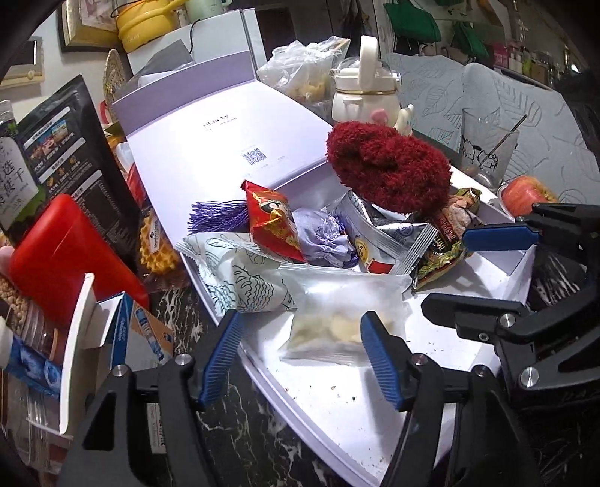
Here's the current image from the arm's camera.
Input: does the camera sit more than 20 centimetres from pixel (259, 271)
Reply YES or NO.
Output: NO.
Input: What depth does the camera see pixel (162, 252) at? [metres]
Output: 0.209 metres.
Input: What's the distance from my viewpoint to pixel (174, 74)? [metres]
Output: 0.212 metres.
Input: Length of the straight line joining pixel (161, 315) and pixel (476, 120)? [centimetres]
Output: 41.9 centimetres.
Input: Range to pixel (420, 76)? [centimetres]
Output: 53.5 centimetres.
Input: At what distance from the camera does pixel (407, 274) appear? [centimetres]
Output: 15.8 centimetres.
